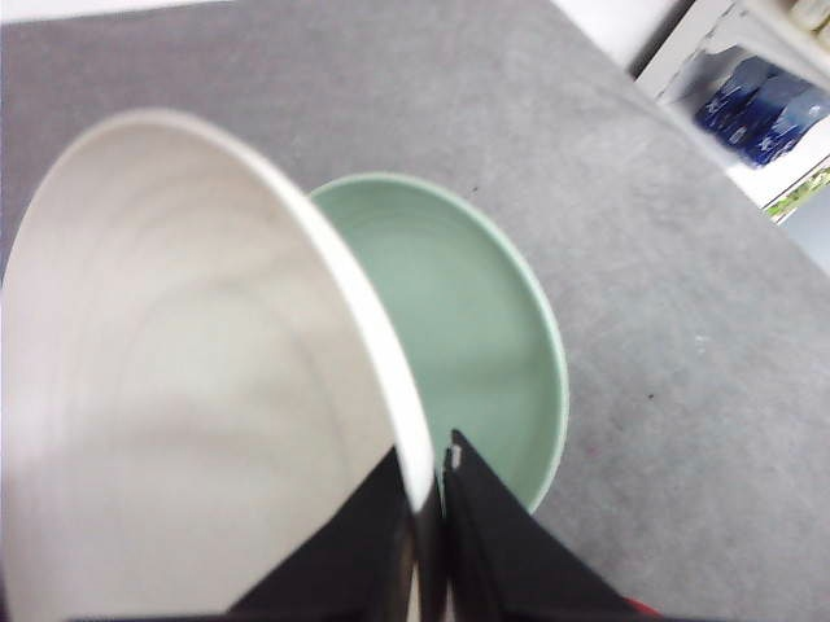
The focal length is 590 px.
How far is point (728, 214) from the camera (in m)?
0.718
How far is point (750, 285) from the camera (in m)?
0.655
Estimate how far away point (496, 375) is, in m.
0.294
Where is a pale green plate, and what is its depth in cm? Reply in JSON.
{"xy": [464, 303], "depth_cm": 29.7}
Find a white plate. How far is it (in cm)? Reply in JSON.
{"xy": [209, 381], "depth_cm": 18.4}
